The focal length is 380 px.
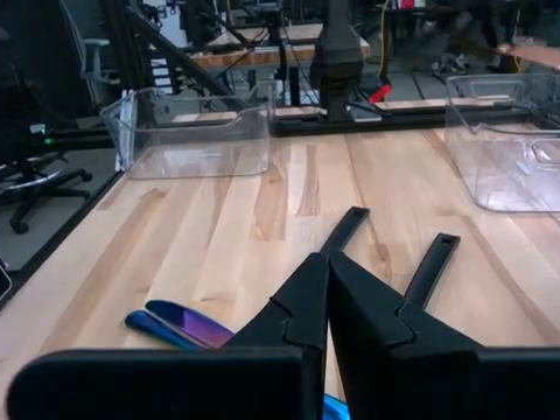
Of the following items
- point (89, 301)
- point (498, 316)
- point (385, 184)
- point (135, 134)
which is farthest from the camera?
point (135, 134)

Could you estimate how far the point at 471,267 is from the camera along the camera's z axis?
1.194 ft

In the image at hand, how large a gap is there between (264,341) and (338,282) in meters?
0.030

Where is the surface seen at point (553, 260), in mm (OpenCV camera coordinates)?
(271, 50, 360)

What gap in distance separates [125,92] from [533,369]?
0.746 m

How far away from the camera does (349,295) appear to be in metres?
0.077

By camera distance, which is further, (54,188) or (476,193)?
(54,188)

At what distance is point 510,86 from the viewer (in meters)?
0.617

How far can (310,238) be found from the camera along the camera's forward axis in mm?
430

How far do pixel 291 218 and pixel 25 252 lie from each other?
1983 millimetres

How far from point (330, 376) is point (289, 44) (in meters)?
1.523

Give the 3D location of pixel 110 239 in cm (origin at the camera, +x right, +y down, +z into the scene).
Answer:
(-20.3, 3.6, 46.6)

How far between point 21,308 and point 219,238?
20.2cm

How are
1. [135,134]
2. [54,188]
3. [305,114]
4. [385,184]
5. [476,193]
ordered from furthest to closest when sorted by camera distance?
[54,188]
[305,114]
[135,134]
[385,184]
[476,193]

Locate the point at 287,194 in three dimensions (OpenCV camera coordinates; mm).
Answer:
(11, -22, 525)

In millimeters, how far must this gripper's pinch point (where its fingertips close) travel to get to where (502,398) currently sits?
74

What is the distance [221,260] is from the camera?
16.21 inches

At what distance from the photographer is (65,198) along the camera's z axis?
7.985ft

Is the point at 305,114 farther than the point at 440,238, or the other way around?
the point at 305,114

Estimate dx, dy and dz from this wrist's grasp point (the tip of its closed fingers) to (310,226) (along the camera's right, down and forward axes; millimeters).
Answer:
(21, 2, 343)

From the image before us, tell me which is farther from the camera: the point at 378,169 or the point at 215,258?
the point at 378,169

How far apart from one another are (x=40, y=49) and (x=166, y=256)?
321.3 centimetres

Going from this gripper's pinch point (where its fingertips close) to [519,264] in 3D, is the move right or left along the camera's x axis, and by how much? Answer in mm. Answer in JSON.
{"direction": "right", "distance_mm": 220}

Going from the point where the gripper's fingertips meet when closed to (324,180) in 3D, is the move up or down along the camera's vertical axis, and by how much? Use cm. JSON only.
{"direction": "up", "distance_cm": 6.1}

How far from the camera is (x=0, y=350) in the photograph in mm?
331

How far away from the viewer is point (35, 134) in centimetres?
76.2

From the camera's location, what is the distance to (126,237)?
0.468 metres
